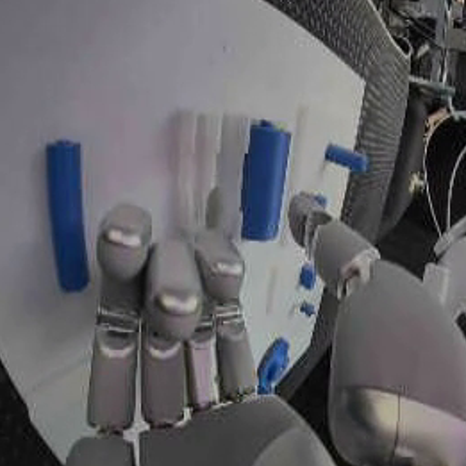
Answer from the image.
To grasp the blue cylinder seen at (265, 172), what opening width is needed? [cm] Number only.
2.4
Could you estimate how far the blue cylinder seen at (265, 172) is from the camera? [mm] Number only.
140
